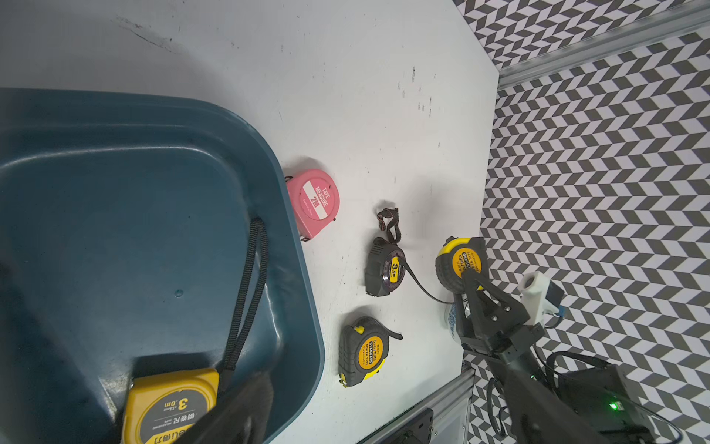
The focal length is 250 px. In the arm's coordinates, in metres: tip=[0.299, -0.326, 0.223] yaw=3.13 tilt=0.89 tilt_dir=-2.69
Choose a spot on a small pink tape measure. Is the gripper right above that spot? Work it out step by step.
Small pink tape measure: at (314, 195)
Where the gripper would land: (211, 276)
Gap right in the picture ≈ 0.102 m
Gap up in the picture ≈ 0.070 m
Picture right, in the arm's axes = (cos(yaw), sin(yaw)) = (cos(3.13), sin(3.13)) = (-1.000, 0.012)
Picture up, in the arm's axes = (-sin(yaw), cos(yaw)) = (-0.012, -1.000)
Move = gap right · picture right + gap up · picture up = 0.102 · (-1.000, 0.012) + 0.070 · (-0.012, -1.000) = (-0.103, -0.069) m
Target = tip + move = (0.299, -0.326) + (-0.103, -0.069) = (0.196, -0.395) m
Distance to move = √((-0.103)² + (-0.069)²) = 0.124 m
Lined up (within 0.02 m)? 0.124 ≥ 0.02, so no
